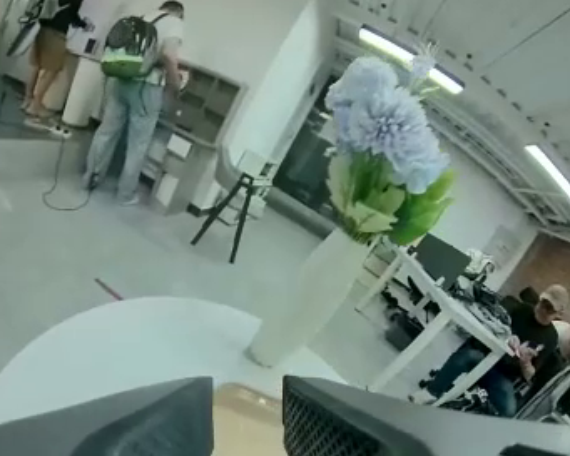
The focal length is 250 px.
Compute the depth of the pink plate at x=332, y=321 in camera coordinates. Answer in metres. Can't see any pink plate
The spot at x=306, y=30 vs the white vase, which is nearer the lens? The white vase
